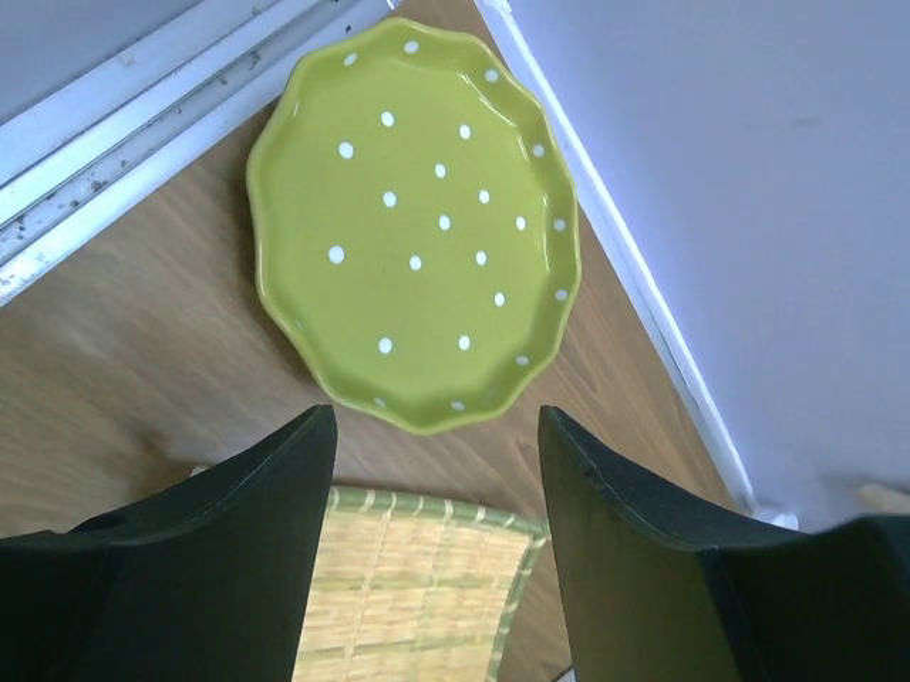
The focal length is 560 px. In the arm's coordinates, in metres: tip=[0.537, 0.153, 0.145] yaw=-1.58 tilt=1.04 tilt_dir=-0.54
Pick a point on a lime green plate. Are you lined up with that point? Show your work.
Lime green plate: pixel (413, 192)
Where the gripper would land if lowered vertically: (260, 384)
Error right in the image ~ 0.076 m
Error up in the image ~ 0.094 m
Image right, in the arm's axes = (cos(yaw), sin(yaw)) = (cos(-1.58), sin(-1.58)) = (-0.009, -1.000)
Image up, in the arm's axes = (-sin(yaw), cos(yaw)) = (1.000, -0.009)
Move = error right * image right + error up * image up = 0.076 * (-0.009, -1.000) + 0.094 * (1.000, -0.009) = (0.093, -0.077) m
Target = tip + move = (0.537, 0.153) + (0.093, -0.077) = (0.630, 0.076) m
Length of the move = sqrt(0.093**2 + (-0.077)**2) = 0.121 m
Lined up (within 0.02 m)? 0.121 >= 0.02, so no
